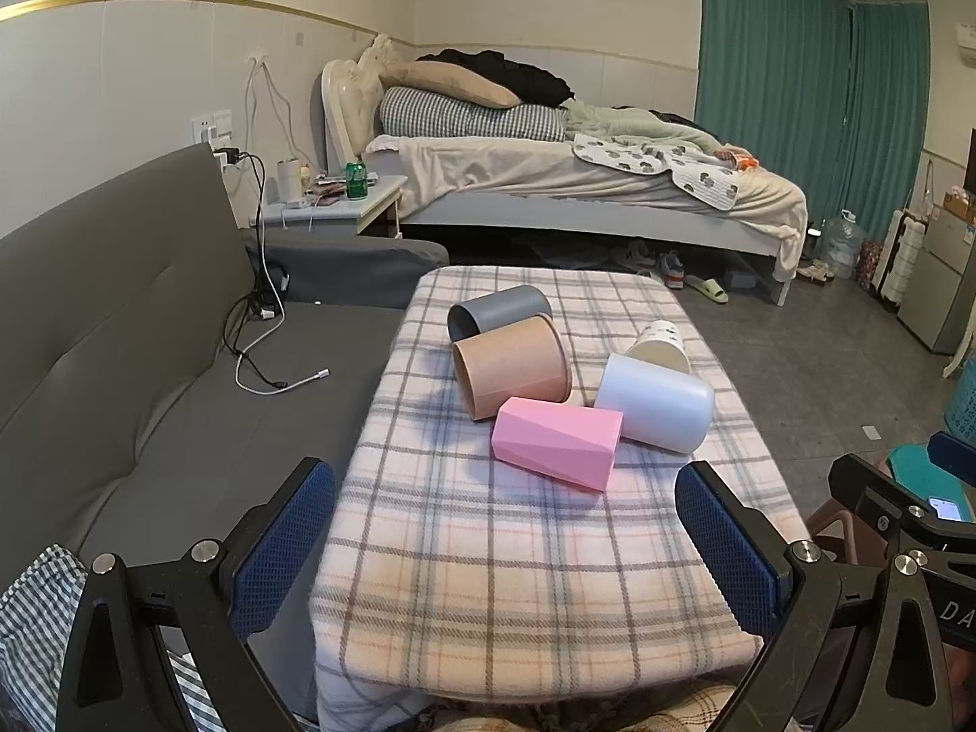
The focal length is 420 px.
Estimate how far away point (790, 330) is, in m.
1.561
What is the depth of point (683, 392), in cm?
32.9
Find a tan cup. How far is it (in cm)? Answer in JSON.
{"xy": [511, 367], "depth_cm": 35.2}
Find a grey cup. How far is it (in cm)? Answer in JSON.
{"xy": [499, 312], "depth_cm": 43.1}
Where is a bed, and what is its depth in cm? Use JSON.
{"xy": [587, 179], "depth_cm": 152.3}
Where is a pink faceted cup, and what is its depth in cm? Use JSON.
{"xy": [557, 442], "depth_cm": 30.0}
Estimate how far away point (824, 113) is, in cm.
236.1
